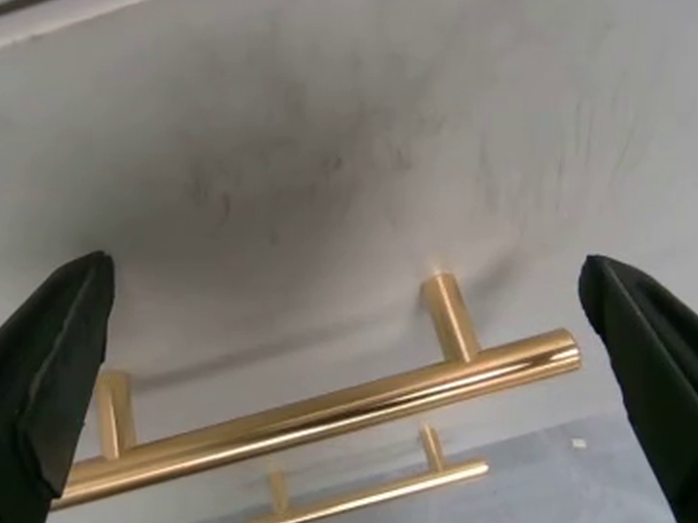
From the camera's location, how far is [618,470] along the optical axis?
0.583 meters

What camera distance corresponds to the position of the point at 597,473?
1.916 ft

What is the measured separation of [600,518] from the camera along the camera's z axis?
56.8 cm

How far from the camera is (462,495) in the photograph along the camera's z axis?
588 millimetres

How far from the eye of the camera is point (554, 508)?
576 mm

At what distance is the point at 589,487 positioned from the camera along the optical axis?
0.580m
